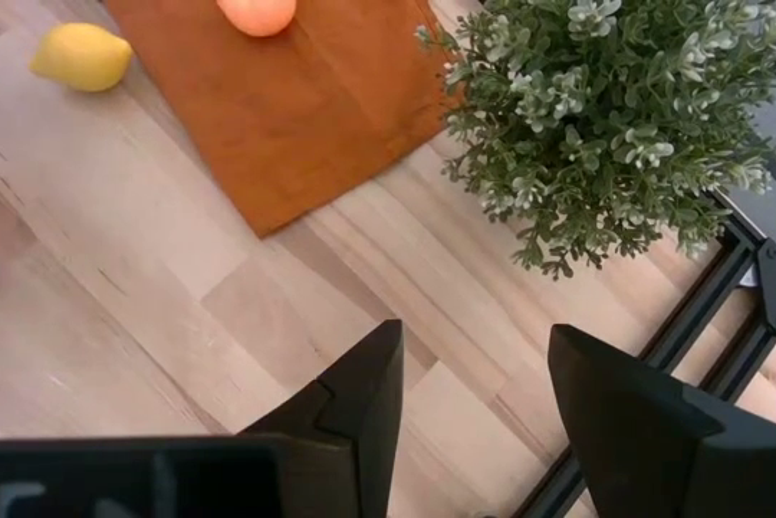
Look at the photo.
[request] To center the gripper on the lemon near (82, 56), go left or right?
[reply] Left.
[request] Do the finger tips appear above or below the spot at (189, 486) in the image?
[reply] Above.
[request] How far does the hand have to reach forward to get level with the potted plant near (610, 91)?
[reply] 13.9cm.
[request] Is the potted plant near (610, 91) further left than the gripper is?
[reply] No.
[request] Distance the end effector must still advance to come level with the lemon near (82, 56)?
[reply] 24.5cm.
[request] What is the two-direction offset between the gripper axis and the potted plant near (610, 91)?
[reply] Right: 7.6cm and up: 5.4cm.
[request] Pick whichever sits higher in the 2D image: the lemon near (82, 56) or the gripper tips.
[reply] The lemon near (82, 56).
